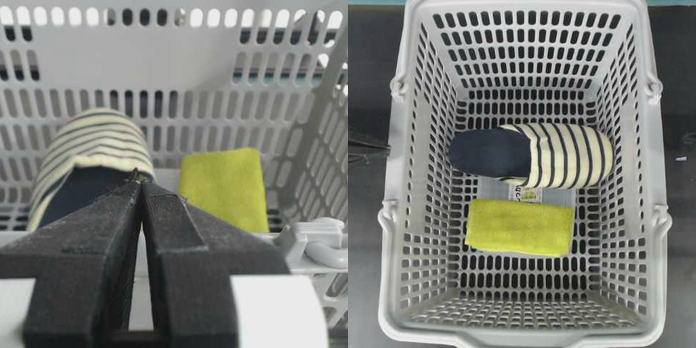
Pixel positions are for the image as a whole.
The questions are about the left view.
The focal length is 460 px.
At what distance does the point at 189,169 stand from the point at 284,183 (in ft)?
0.532

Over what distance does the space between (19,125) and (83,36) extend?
5.40 inches

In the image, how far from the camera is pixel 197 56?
46.5 cm

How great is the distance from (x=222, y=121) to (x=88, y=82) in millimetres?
154

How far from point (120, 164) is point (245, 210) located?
11.7 cm

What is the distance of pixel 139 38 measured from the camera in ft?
1.470

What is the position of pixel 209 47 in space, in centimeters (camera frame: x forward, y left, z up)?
(45.9, -3.6, 12.5)

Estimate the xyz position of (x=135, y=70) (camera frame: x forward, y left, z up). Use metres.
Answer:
(0.471, 0.040, 0.106)

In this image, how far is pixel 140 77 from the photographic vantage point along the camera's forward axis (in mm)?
477

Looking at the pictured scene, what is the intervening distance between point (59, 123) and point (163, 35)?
0.505ft

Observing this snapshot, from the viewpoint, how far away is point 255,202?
417 mm

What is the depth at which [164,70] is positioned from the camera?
47.3 cm

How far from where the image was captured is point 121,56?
46.0cm

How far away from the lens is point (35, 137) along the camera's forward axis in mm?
521

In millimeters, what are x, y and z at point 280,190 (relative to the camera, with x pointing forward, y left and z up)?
(568, -130, -21)

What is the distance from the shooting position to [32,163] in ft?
1.761

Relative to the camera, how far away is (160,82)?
18.98 inches

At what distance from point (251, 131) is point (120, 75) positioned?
166 millimetres
